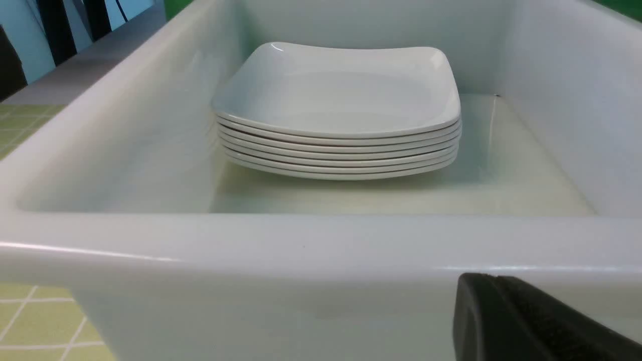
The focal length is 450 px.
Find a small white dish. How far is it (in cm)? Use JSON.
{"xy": [306, 91], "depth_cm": 47.4}
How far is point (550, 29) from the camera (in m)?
0.49
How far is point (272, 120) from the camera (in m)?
0.42
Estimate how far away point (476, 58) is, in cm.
59.4
